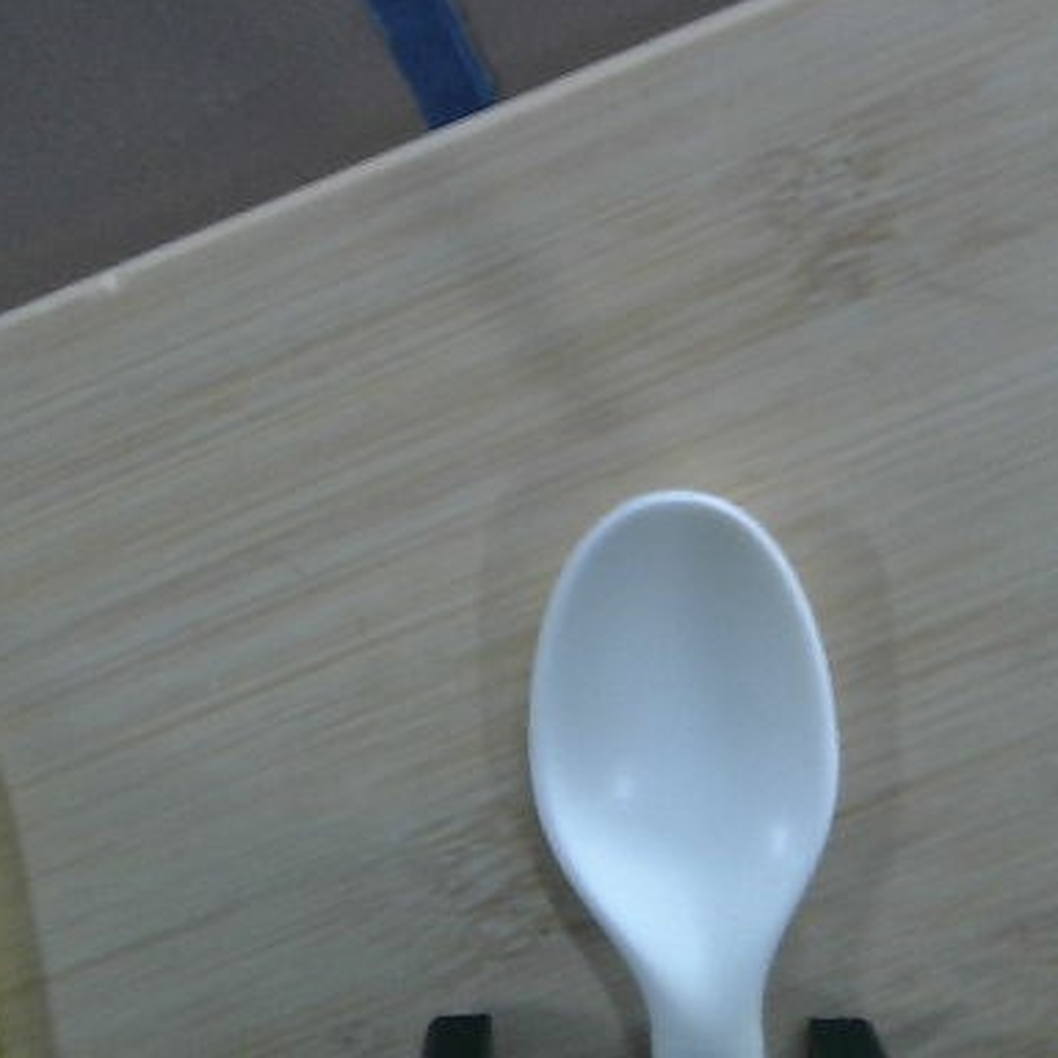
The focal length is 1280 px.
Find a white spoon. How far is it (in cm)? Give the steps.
Pixel: (680, 686)
Endpoints: (531, 774), (835, 774)
Apparent span = 835 - 531 = 304 px
Physical span ~ 3.4 cm
Distance from the camera = focal length * physical span / apparent span = 1280 * 3.4 / 304 = 14.3 cm
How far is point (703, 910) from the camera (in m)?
0.144
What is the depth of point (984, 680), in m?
0.148
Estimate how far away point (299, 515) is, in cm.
14.8
